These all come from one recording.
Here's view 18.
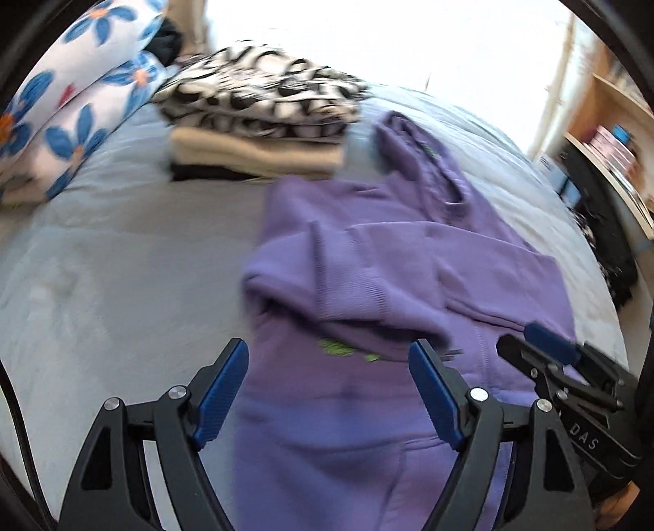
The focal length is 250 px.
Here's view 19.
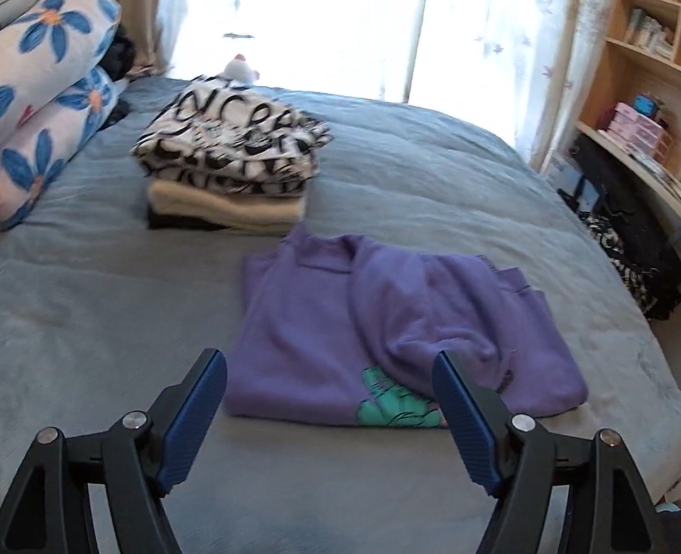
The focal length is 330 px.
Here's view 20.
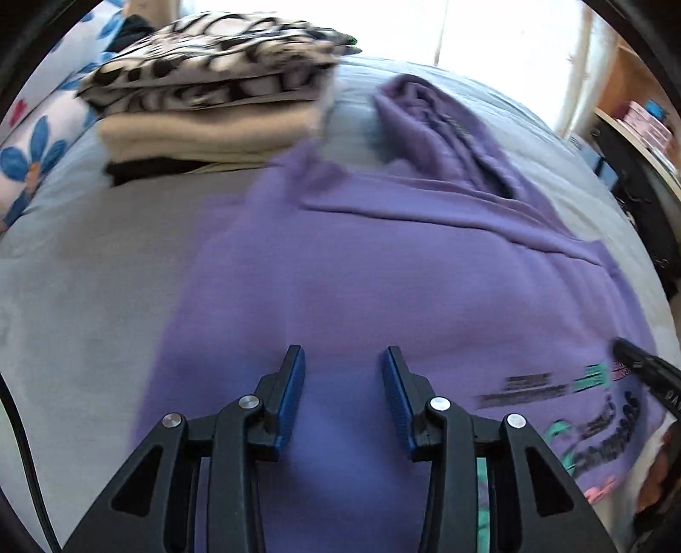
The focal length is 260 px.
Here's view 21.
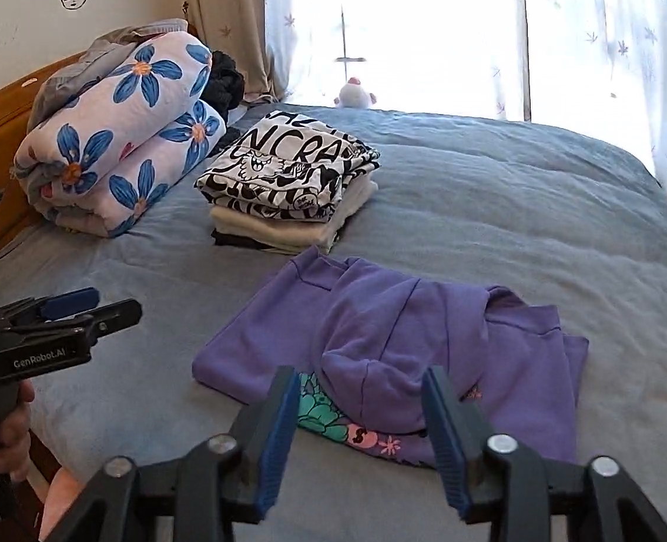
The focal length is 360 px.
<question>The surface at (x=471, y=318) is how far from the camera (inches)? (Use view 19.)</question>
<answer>about 17.4 in</answer>
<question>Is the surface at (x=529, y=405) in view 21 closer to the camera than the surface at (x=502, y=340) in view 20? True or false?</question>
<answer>false</answer>
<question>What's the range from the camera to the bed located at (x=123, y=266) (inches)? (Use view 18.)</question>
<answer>about 8.9 in</answer>
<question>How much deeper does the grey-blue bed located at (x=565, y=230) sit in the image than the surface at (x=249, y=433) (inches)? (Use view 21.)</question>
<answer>about 22.2 in</answer>
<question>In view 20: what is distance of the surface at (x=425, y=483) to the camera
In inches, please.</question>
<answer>about 3.3 in</answer>
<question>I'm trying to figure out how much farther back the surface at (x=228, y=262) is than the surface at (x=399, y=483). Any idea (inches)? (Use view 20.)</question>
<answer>about 2.3 in</answer>
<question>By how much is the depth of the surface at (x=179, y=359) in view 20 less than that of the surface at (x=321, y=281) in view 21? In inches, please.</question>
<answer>18.5 in</answer>
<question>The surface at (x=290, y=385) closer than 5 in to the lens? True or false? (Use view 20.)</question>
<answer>true</answer>
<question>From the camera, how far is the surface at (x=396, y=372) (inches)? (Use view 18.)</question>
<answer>about 8.2 in</answer>
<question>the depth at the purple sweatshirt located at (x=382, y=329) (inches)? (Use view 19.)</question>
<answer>about 15.5 in</answer>
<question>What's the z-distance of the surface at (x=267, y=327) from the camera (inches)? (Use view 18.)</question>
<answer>about 8.0 in</answer>
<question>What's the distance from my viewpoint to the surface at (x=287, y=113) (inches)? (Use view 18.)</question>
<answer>about 10.2 in</answer>
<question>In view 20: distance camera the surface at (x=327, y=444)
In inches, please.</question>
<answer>about 3.7 in</answer>
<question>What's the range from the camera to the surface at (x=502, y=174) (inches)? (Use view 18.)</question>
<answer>about 21.2 in</answer>
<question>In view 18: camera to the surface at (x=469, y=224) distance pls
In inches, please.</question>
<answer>about 13.8 in</answer>
